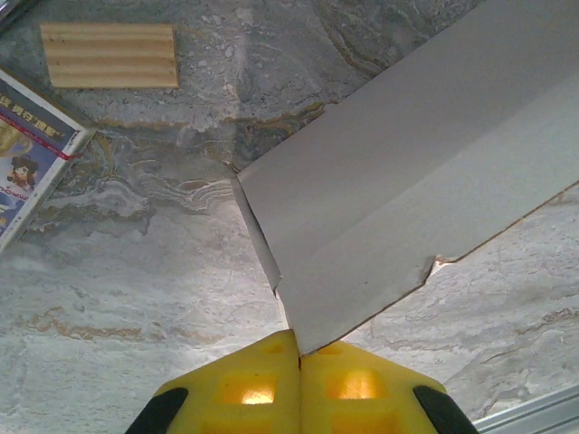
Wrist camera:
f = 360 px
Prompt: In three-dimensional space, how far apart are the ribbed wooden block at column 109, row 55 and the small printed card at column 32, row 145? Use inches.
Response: About 2in.

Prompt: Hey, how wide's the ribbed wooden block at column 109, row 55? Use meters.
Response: About 0.03m.

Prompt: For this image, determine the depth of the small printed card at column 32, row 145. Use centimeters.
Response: About 17cm.

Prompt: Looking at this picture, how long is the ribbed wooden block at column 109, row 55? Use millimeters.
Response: About 60mm.

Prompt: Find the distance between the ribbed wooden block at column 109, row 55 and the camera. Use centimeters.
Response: About 17cm.

